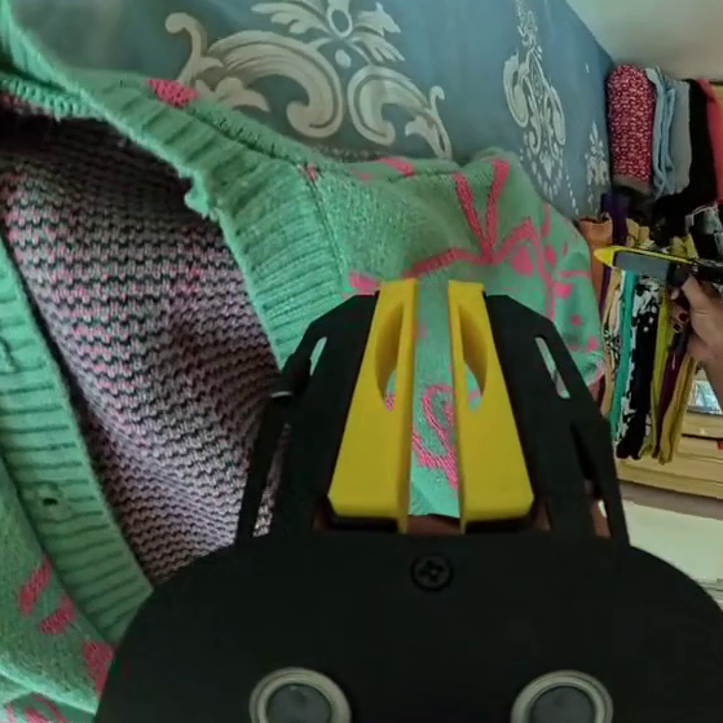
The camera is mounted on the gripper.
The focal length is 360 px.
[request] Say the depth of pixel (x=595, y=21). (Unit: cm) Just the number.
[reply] 53.3
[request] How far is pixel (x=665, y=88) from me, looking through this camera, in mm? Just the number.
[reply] 577
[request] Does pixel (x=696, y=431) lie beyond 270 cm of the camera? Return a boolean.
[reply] false
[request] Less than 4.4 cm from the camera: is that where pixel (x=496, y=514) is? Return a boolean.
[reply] false
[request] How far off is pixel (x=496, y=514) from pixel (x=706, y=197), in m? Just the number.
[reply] 1.245
